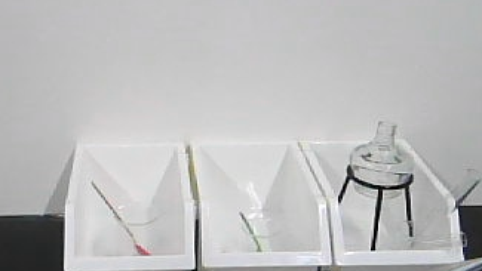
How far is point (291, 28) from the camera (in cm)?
98.4
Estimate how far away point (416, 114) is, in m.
1.046
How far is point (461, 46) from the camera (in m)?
1.012
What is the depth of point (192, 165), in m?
1.018
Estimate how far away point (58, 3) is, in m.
0.948
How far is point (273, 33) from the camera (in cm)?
98.2
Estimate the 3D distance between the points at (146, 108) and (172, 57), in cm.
8.2
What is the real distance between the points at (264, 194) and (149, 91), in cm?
22.9
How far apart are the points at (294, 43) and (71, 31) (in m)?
0.299
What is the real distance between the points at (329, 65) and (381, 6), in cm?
10.2
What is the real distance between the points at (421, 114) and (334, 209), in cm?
26.6
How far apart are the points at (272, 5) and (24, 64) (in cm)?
34.0
